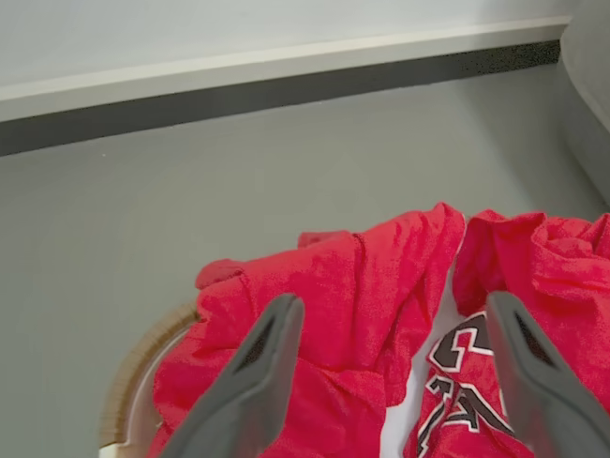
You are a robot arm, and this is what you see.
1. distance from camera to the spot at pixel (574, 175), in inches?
20.3
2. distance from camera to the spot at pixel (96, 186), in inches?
18.7
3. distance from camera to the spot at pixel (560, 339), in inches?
8.8
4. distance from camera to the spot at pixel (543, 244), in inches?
9.6
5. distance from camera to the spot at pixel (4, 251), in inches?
17.0
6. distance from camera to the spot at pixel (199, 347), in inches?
9.1
